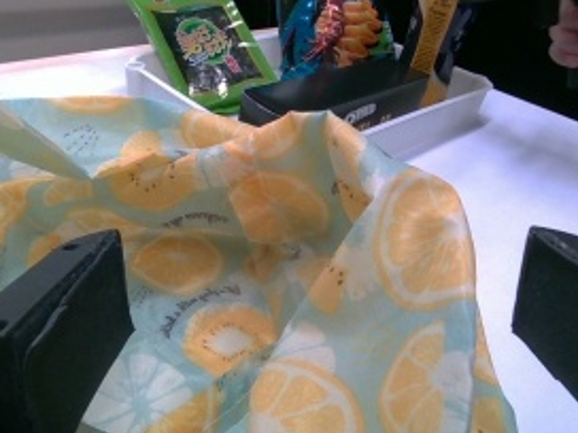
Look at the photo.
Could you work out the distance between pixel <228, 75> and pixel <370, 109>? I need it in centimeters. 13.7 centimeters
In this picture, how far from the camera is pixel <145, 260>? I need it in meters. 0.232 meters
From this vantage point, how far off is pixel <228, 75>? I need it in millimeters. 418 millimeters
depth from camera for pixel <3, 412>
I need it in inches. 2.4 inches
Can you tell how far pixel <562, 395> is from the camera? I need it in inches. 8.9 inches
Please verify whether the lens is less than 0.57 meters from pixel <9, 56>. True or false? False
